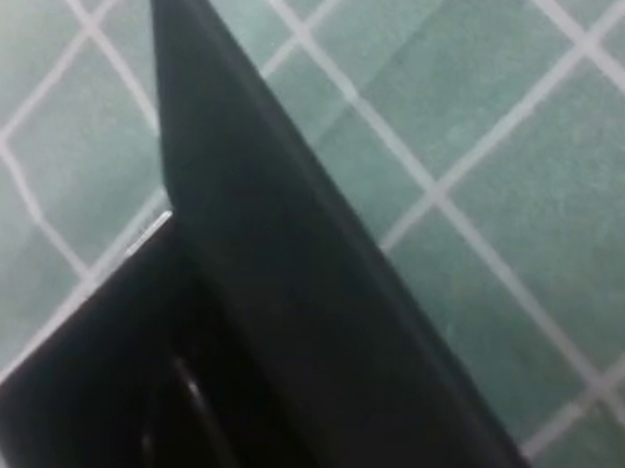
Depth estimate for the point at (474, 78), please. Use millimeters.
It's about 234 mm away.
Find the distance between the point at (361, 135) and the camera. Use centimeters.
Its depth is about 24.8 cm.
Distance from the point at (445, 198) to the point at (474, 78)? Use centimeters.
2.7 cm or so.
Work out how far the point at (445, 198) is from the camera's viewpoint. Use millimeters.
Estimated at 234 mm.
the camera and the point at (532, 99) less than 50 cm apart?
Yes.
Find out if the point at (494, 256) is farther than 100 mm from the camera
Yes.
